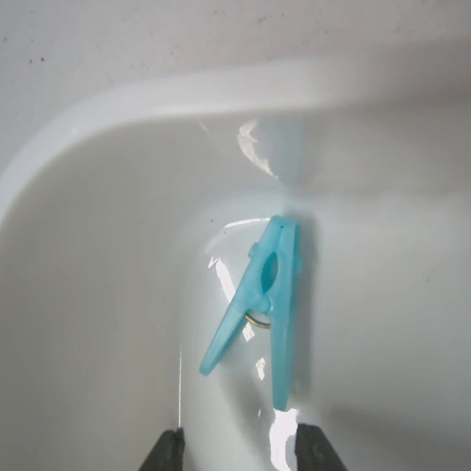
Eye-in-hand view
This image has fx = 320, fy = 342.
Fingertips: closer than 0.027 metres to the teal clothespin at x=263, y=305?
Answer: no
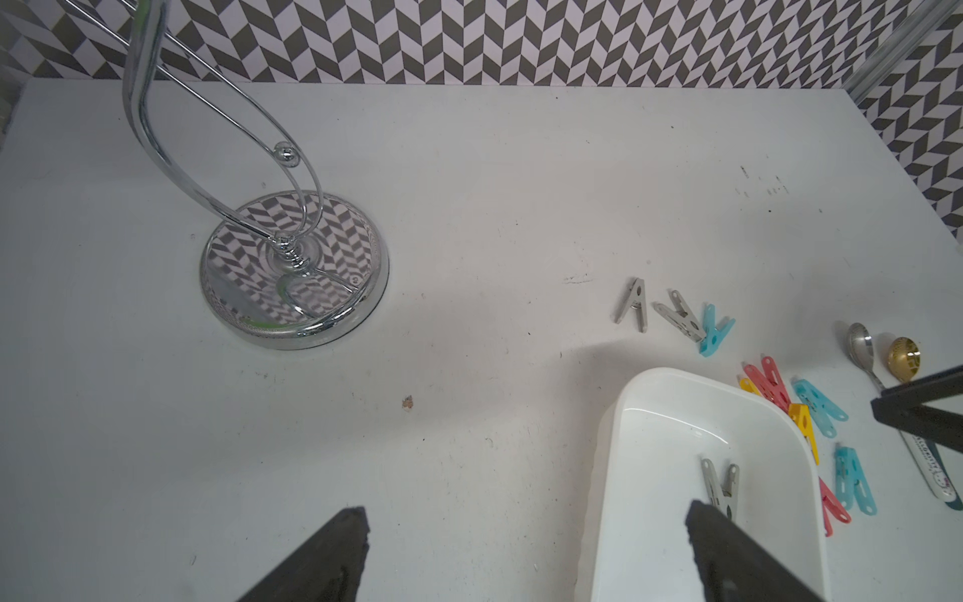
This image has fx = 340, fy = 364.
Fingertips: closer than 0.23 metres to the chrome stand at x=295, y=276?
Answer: no
